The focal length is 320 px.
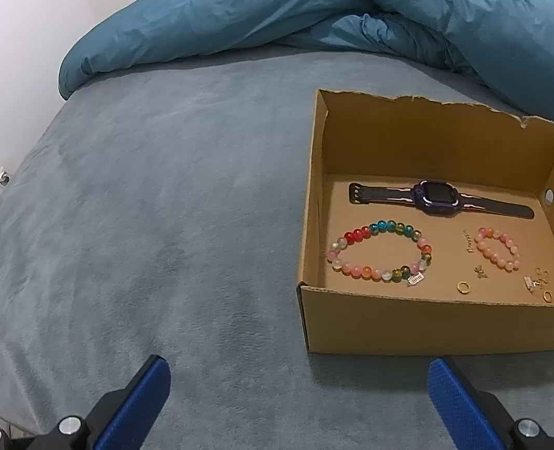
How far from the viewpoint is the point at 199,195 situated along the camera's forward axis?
1.222 feet

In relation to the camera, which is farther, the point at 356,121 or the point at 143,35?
the point at 143,35

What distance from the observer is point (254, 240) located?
0.318 m

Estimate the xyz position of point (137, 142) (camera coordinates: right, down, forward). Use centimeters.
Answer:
(-22.7, -14.1, 47.7)

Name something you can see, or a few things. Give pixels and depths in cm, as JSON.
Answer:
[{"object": "bed", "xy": [140, 215], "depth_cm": 36.6}]

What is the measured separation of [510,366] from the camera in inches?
7.77

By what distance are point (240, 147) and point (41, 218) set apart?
1.079 ft

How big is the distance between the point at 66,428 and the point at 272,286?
0.761 ft

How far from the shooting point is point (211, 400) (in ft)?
0.725

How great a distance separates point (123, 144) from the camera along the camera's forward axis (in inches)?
18.94

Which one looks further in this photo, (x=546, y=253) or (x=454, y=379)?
(x=546, y=253)

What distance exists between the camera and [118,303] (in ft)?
0.942

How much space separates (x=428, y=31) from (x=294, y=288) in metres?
0.570

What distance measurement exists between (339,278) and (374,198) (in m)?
0.103

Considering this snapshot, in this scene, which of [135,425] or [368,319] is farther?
[368,319]

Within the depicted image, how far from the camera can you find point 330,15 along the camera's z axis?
577 mm

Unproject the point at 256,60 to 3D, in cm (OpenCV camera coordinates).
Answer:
(-4.7, -35.8, 62.6)

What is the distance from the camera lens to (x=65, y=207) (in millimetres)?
402
